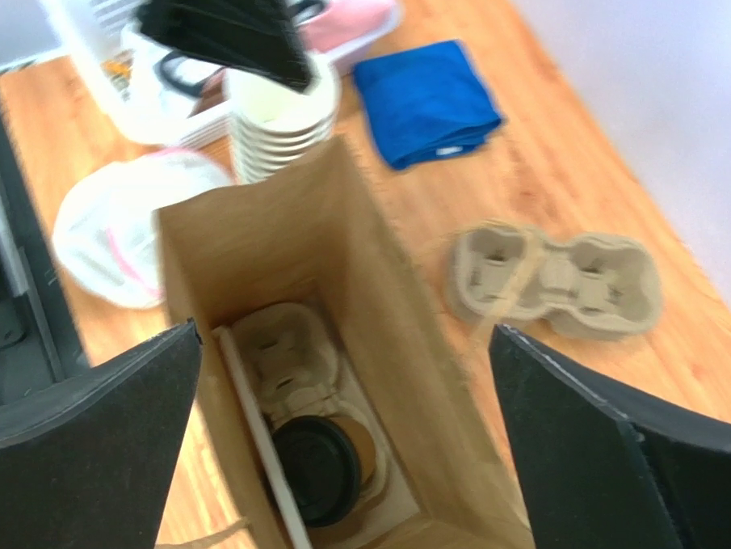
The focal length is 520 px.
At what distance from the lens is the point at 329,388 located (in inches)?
21.01

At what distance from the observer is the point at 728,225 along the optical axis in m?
0.610

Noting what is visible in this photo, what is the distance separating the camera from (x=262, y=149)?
1.405 ft

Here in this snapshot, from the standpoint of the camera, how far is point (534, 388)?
0.118 meters

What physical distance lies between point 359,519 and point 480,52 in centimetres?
62.0

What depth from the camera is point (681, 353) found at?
0.626m

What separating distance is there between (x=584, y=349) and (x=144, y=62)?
60.2 centimetres

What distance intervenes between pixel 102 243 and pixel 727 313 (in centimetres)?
73.4

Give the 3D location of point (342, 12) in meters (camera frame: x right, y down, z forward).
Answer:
(-0.025, -0.281, 0.556)

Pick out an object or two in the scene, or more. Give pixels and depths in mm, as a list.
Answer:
- white wrapped straw [266, 443]: 416 mm
- takeout coffee [325, 468]: 421 mm

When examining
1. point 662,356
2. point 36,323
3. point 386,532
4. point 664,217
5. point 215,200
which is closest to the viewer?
point 215,200

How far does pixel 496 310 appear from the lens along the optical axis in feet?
1.719

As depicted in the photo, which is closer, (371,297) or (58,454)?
(58,454)

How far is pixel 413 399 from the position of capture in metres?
0.401

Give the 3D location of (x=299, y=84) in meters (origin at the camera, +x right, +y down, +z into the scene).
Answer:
(-0.034, -0.096, 0.263)

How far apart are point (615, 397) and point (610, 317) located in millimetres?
486

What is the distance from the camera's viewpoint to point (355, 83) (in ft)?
2.192

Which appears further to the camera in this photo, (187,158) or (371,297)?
(187,158)
